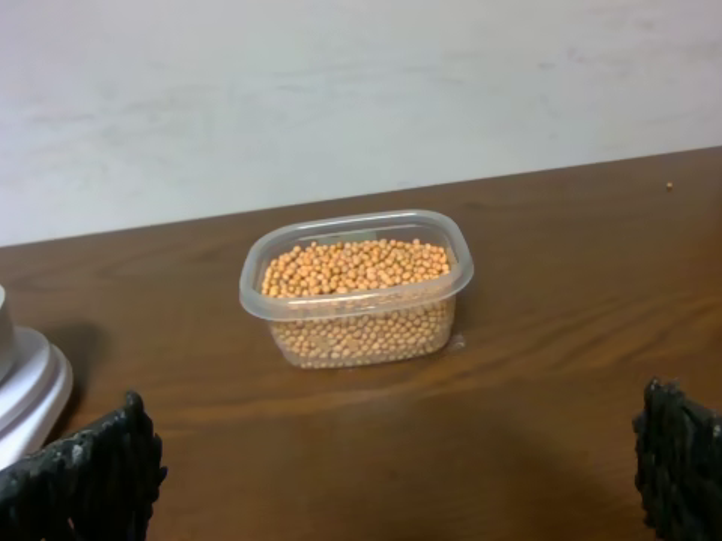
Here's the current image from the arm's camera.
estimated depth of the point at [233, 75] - 540 mm
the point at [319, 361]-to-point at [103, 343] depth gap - 75 mm
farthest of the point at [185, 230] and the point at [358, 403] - the point at [185, 230]
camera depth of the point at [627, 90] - 586 mm
